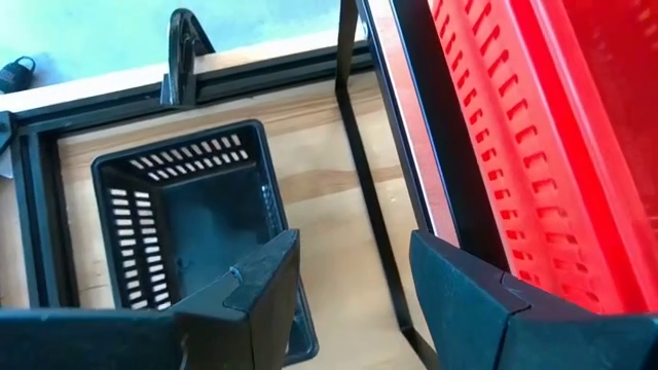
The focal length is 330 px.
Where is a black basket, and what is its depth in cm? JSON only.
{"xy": [190, 206], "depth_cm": 26.2}
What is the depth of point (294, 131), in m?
0.276
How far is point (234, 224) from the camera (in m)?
0.262
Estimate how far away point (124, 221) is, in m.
0.224
